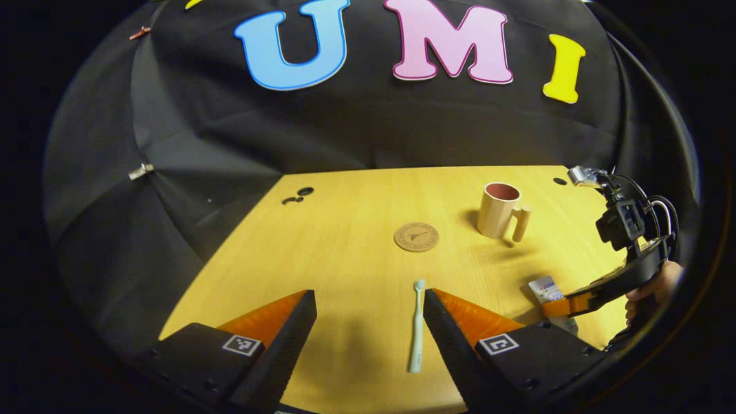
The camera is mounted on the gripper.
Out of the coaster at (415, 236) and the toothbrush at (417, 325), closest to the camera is the toothbrush.
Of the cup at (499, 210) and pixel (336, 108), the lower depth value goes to the cup at (499, 210).
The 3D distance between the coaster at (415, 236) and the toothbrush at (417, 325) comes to 21 cm.
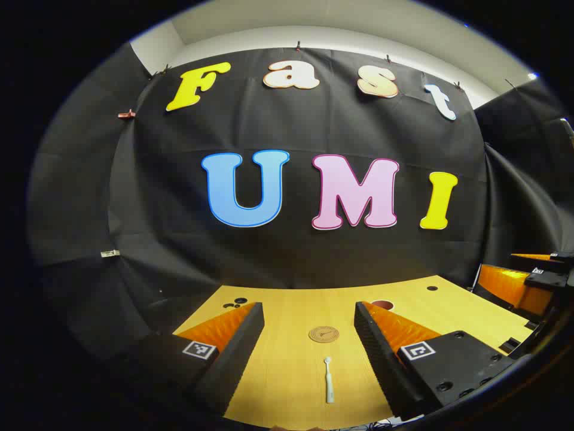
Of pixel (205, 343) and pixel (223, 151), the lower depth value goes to pixel (205, 343).
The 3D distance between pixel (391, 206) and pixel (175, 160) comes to 91 cm.
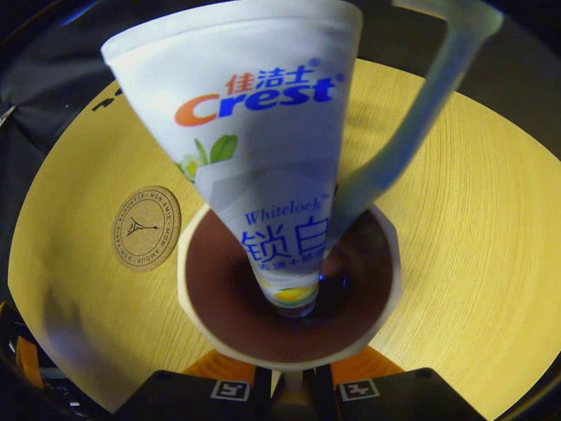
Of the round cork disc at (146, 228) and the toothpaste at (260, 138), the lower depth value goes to the toothpaste.
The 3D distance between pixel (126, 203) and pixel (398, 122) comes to 31 cm.
